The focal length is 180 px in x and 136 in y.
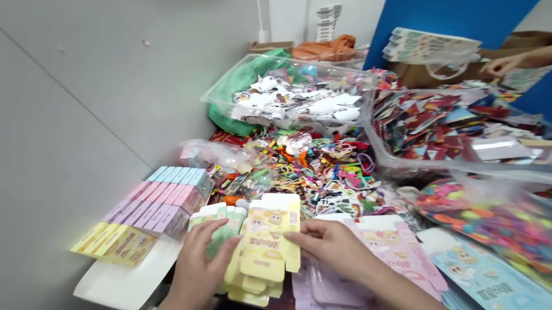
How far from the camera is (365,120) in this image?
19.34 inches

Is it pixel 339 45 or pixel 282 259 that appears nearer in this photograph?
pixel 282 259

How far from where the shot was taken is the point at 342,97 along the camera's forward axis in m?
0.554

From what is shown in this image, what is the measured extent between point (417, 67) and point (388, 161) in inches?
33.10

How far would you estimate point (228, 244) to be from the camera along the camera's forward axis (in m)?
0.245

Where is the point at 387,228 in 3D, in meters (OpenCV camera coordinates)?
(0.193, 0.172, 0.352)

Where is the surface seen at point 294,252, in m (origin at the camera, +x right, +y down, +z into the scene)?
(0.024, 0.179, 0.258)

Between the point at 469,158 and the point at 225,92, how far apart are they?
647mm

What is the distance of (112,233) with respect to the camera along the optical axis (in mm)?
296

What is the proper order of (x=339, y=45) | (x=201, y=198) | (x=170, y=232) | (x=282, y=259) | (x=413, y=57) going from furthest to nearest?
(x=339, y=45)
(x=413, y=57)
(x=201, y=198)
(x=170, y=232)
(x=282, y=259)

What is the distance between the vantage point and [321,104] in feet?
1.746

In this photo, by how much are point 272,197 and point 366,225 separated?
0.194 metres

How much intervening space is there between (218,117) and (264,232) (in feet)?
1.843

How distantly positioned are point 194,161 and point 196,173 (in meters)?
0.083

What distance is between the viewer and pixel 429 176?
439 millimetres

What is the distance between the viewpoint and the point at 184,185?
0.398 meters

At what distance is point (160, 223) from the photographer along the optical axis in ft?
1.030

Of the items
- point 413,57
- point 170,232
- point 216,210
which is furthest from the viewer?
point 413,57

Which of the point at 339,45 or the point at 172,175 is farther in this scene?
the point at 339,45

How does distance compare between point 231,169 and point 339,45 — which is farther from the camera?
point 339,45

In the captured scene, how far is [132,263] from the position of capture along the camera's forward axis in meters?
0.312

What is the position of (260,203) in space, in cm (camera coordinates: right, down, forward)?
(-2.8, 11.0, 30.6)

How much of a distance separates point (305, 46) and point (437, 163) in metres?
1.625
